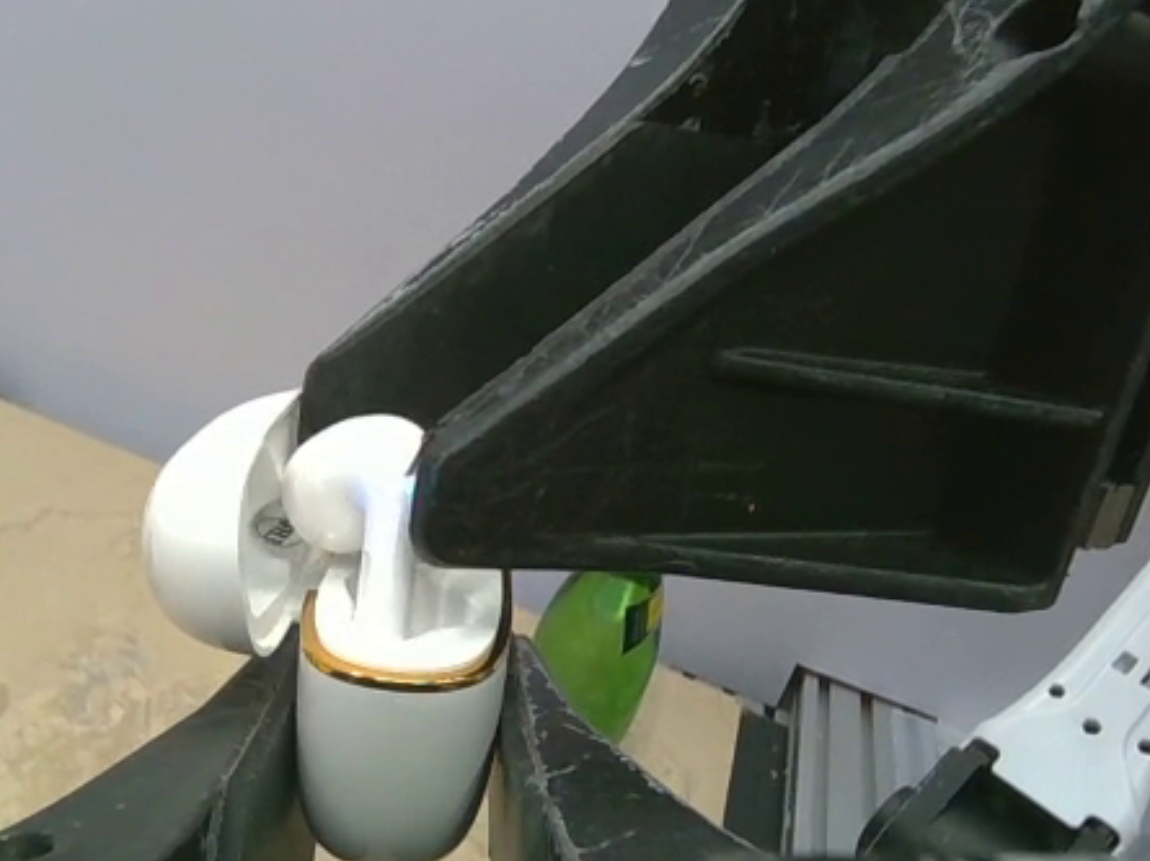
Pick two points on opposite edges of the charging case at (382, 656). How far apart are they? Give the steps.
Actual size: about 5.0 cm
Opposite edges: (222, 417), (480, 802)
Apparent size = sqrt((480 - 222)^2 + (802 - 417)^2) = 463 px
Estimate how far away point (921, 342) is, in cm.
11.3
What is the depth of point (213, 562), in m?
0.098
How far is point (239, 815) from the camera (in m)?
0.082
